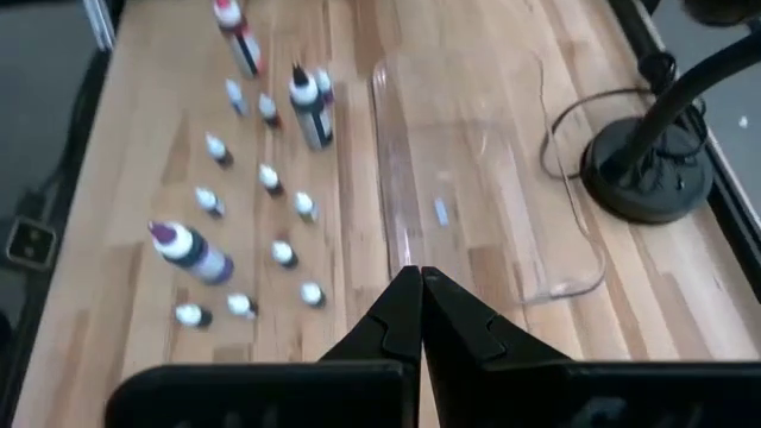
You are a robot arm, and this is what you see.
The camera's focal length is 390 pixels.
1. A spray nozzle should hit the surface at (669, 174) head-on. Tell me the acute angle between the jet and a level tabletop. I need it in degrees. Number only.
87
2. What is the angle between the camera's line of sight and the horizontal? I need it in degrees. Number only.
66
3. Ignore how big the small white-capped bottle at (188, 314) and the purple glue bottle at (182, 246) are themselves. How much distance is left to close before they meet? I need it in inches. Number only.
0.9
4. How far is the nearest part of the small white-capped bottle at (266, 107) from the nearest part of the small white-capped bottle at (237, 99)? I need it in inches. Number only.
0.4
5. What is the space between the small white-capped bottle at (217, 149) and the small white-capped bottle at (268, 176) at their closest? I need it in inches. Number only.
1.4
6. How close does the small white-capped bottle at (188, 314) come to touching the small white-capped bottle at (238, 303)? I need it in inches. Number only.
1.1
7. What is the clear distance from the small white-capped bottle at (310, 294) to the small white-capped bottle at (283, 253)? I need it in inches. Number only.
1.2
